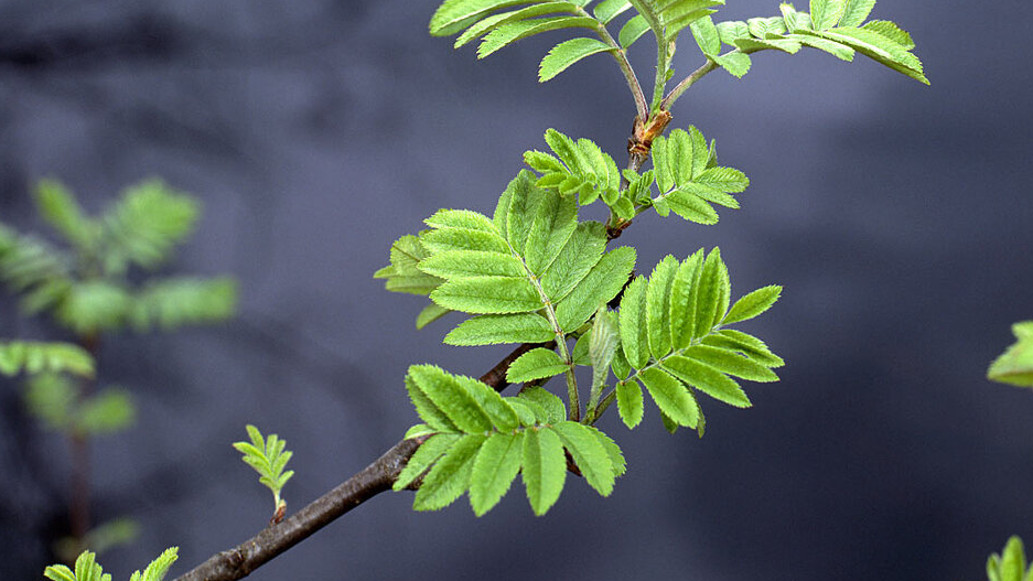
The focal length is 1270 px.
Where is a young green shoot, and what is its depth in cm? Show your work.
Location: (269, 465)
Edge pixels: (253, 425), (284, 513)
Size in the image = sqrt((284 - 253)^2 + (513 - 425)^2) = 93 px
True size: about 3.0 cm
Distance from the camera = focal length * true size / size in the image = 1270 * 3.0 / 93 = 41.0 cm
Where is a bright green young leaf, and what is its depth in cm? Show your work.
Location: (496, 444)
Edge pixels: (426, 430), (622, 465)
Size in the image = sqrt((622 - 426)^2 + (465 - 430)^2) = 199 px
True size: about 5.5 cm
Distance from the camera = focal length * true size / size in the image = 1270 * 5.5 / 199 = 35.1 cm
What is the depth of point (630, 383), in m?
0.368
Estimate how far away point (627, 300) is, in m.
0.379
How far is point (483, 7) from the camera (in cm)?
36.3
